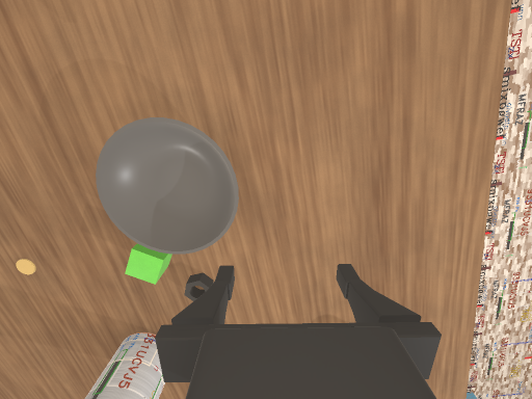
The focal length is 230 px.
**Say whether the arm needs to shift left or right to align with the coin.**
left

**The coin: how far in front of the fingers, along the direction the hand points? I need it in inches. Leave out the unit.**
4.3

**In this picture, the surface at <333, 72> is left of the gripper or right?**
right

